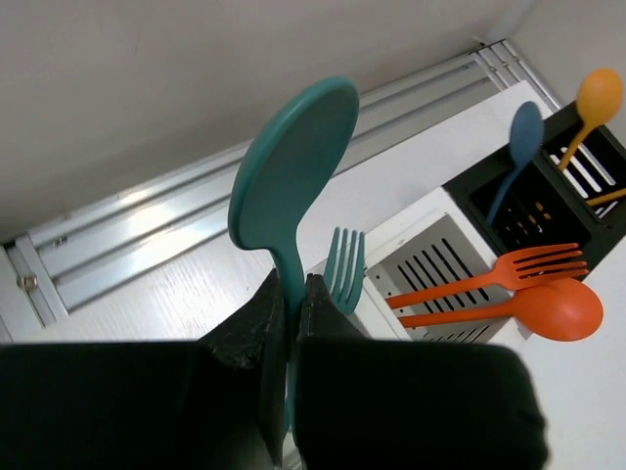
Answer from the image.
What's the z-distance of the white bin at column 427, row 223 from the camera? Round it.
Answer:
23 centimeters
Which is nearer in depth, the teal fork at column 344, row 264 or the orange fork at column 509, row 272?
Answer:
the teal fork
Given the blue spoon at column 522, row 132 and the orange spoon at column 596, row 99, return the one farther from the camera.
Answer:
the orange spoon
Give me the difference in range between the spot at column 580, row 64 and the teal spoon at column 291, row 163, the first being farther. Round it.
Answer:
43 centimeters
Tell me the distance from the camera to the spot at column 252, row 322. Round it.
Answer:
9 centimeters
